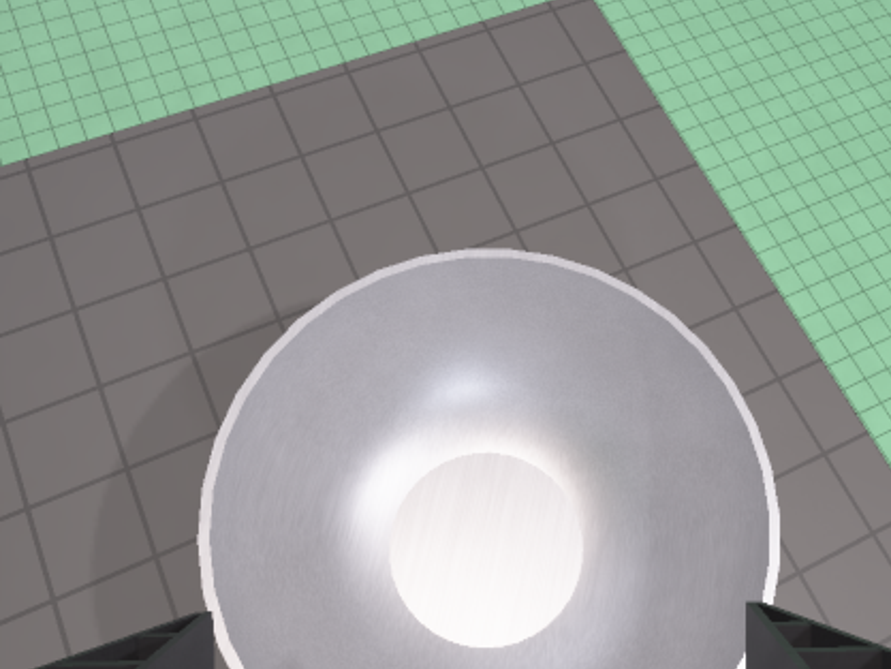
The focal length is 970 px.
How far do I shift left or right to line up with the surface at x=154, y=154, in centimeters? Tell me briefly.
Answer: Approximately 14.2 cm left.
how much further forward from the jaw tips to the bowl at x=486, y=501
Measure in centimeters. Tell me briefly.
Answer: Something like 17.1 cm.
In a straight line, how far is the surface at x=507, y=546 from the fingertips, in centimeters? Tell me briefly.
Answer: 16.8 cm from the fingertips.
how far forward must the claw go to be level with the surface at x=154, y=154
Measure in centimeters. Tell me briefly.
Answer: Close to 23.1 cm.
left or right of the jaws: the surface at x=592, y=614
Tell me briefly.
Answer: Right.
